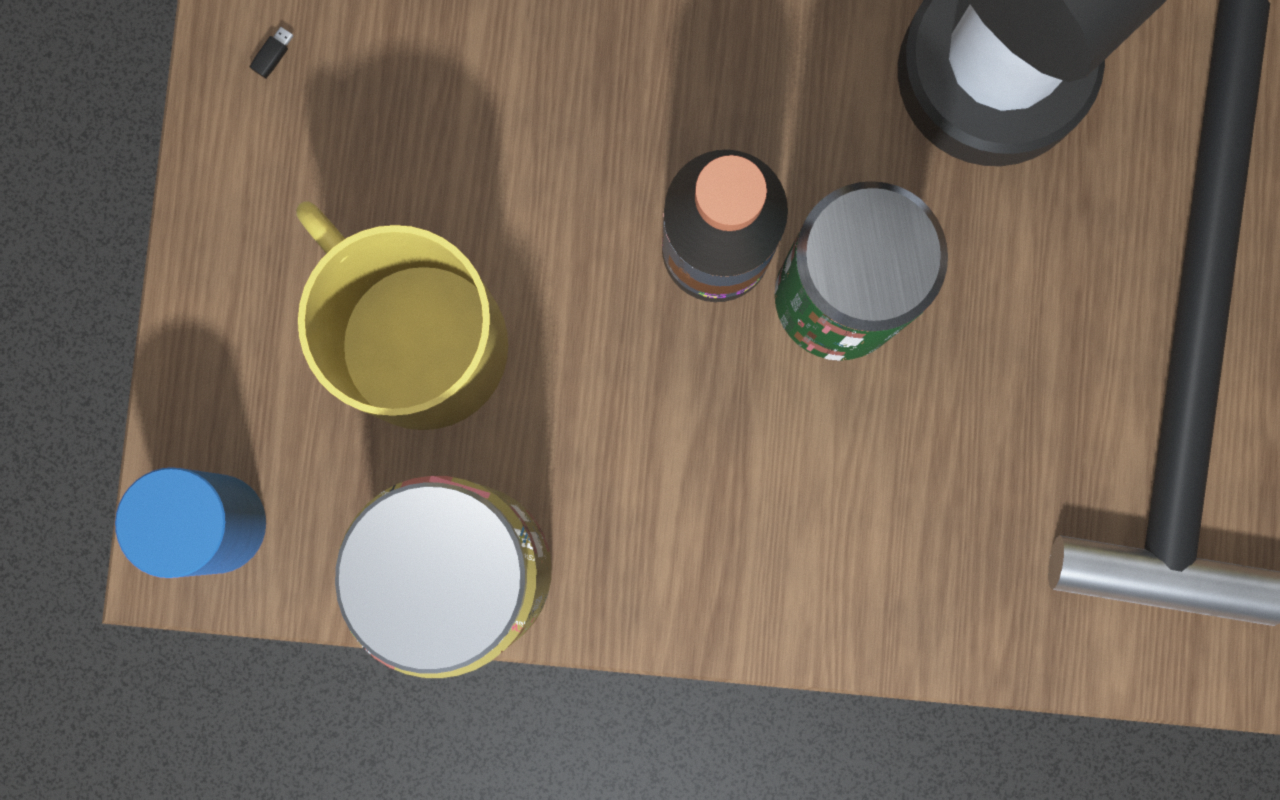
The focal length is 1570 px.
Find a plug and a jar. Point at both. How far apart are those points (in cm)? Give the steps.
Plug: at (271, 53), depth ≈ 80.5 cm
Jar: at (441, 575), depth ≈ 65.2 cm
Difference in the image plane ≈ 27.2 cm
Depth difference = 80.5 − 65.2 = 15.3 cm
Straight-line distance = √(difference in the image plane² + depth difference²) = √(27.2² + 15.3²) = 31.2 cm
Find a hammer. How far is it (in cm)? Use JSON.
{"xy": [1194, 369], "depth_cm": 77.2}
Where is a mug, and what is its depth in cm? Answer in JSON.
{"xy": [400, 324], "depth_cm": 79.6}
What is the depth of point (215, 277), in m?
0.802
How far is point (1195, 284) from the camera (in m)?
0.778
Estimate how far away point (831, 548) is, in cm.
79.0
